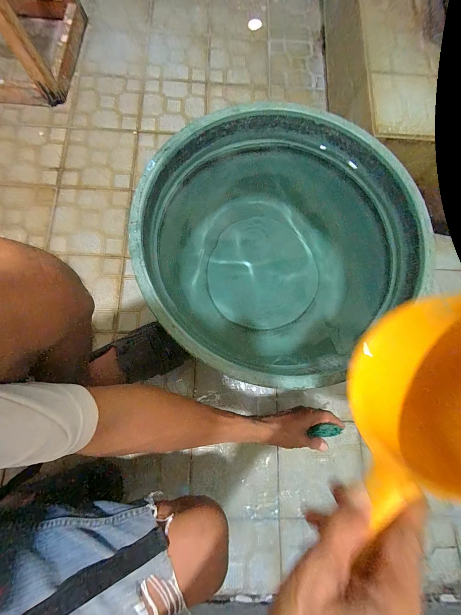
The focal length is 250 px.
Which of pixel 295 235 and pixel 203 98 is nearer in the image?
pixel 295 235

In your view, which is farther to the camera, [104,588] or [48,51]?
[48,51]

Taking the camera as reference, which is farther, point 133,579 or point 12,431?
point 133,579

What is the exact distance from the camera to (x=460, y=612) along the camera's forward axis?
53.3cm

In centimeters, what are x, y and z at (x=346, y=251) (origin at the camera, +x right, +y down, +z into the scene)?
(25.4, -12.1, 55.5)

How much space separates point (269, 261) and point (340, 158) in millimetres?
240

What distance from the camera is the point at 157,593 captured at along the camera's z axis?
295 millimetres

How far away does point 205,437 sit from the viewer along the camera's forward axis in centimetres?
33.3

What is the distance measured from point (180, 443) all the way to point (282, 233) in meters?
0.466

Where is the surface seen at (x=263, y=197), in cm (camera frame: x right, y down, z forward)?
(7.2, -24.4, 56.1)

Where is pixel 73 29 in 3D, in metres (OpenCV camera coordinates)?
(-0.494, -0.876, 0.799)

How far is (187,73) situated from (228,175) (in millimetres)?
613

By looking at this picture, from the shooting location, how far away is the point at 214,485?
0.577 meters

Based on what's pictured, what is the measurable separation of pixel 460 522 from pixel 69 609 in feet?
2.551

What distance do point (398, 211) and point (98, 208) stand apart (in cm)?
73.3

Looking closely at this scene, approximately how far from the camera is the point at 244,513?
56.6 centimetres

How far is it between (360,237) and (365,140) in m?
0.174

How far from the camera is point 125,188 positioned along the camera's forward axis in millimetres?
723

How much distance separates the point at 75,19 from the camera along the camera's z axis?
784 mm

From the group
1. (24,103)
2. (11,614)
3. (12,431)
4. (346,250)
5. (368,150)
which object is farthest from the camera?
(24,103)

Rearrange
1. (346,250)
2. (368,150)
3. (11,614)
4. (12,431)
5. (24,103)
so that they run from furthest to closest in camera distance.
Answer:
(24,103), (346,250), (368,150), (11,614), (12,431)

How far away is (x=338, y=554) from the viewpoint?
15.7 cm

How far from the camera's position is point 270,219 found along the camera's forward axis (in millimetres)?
577
